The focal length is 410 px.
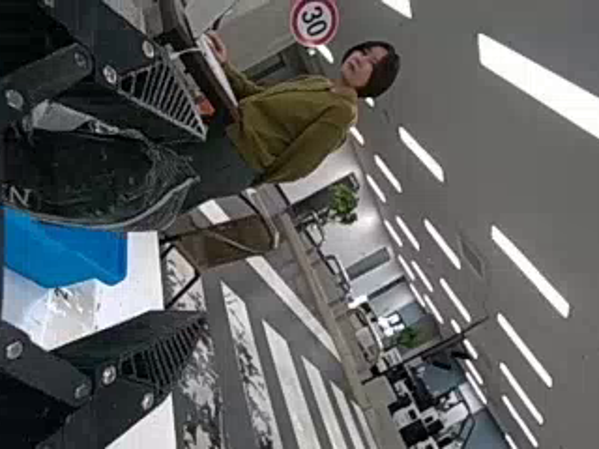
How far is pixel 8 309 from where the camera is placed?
41.8 centimetres

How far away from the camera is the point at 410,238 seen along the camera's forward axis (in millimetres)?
7407

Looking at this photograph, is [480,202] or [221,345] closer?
[221,345]

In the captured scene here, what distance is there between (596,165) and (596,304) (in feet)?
4.94

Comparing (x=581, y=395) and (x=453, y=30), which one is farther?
(x=581, y=395)

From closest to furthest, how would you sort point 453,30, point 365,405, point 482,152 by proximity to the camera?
1. point 453,30
2. point 482,152
3. point 365,405

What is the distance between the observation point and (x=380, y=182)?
748.1 centimetres

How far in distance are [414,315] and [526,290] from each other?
2.81 meters

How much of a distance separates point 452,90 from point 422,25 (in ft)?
2.37

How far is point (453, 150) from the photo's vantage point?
4.71 metres

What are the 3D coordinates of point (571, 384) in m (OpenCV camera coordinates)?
(3.427, 2.025, 4.760)

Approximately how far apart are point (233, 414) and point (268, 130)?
1.70 m

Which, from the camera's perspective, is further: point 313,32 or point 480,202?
point 480,202

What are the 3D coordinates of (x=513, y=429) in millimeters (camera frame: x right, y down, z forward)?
(4290, 4122, 7701)

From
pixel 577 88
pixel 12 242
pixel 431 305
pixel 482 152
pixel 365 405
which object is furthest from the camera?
pixel 431 305

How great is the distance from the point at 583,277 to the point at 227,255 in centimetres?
311.7

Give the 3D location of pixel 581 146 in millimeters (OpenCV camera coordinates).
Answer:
(1897, -526, 2537)

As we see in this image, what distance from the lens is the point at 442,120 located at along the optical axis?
461.3 cm

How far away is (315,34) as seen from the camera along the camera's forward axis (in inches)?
146.98

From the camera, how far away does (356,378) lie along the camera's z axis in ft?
21.57

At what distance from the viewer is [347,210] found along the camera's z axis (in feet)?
24.05

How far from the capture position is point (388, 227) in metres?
7.43

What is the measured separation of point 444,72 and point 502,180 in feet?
4.11
